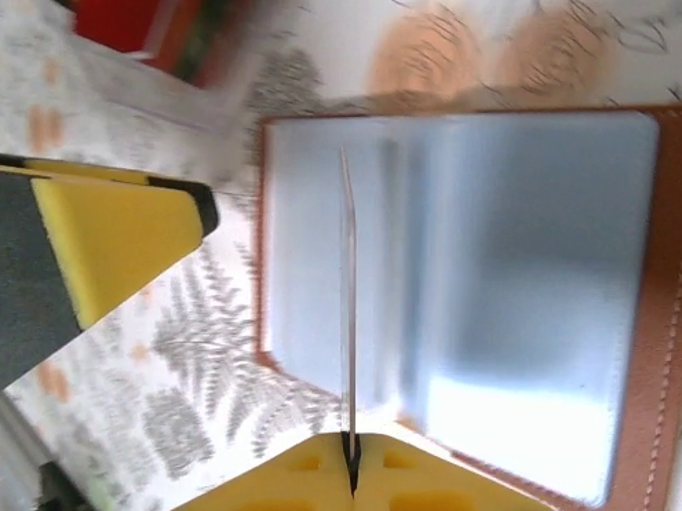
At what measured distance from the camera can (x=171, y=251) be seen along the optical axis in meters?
0.138

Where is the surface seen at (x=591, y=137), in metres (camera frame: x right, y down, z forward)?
(0.058, -0.028, 0.124)

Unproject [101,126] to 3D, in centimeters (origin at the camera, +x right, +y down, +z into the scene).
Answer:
(-14.8, -8.0, 33.1)

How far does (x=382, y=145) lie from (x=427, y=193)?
2.2cm

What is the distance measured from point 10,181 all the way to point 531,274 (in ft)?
0.405

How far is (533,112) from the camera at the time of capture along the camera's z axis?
5.63 inches

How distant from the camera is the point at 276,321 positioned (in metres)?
0.216

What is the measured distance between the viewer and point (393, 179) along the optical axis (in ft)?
0.537

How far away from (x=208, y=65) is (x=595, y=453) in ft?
0.664

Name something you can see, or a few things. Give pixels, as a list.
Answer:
- card [349, 299]

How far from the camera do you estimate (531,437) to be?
143 millimetres

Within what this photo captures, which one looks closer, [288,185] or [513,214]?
[513,214]

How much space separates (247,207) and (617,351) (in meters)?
0.159

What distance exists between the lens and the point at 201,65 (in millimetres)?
228

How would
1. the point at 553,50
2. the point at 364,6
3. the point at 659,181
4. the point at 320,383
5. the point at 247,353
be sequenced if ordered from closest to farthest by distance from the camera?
the point at 659,181
the point at 553,50
the point at 364,6
the point at 320,383
the point at 247,353

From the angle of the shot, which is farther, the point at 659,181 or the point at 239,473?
the point at 239,473

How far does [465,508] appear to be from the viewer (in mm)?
69

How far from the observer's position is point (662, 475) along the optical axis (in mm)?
123
